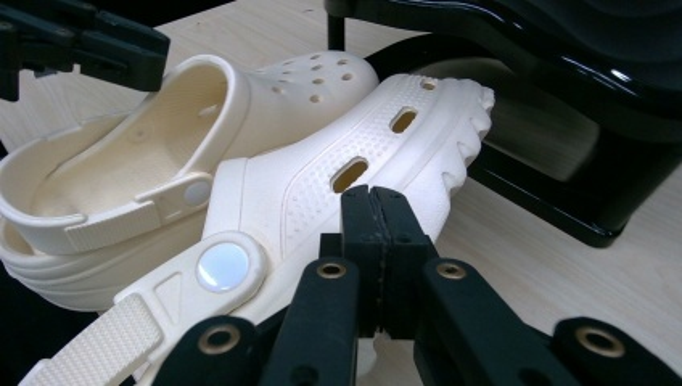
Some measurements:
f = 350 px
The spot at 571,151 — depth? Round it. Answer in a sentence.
The camera is 29 cm from the spot at 571,151.
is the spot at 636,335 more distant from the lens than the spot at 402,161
Yes.
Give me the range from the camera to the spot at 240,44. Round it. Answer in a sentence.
That's 42 cm.
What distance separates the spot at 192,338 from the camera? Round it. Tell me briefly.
6 cm.
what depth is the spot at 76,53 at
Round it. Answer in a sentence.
The depth is 18 cm.
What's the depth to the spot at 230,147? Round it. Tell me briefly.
Somewhere near 19 cm.
